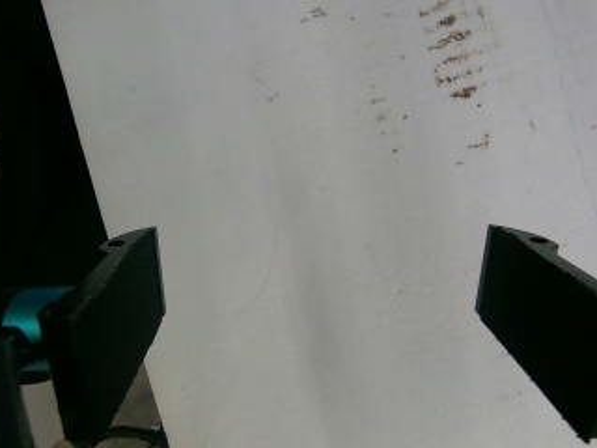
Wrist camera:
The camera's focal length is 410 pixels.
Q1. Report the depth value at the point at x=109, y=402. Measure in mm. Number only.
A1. 72

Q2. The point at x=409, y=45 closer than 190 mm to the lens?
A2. No

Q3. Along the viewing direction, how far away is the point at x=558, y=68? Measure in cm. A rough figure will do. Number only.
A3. 26

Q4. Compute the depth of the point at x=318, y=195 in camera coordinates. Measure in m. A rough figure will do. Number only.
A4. 0.25

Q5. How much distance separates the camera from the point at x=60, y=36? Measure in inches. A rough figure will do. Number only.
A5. 9

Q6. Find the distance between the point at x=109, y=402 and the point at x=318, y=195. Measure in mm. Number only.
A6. 194

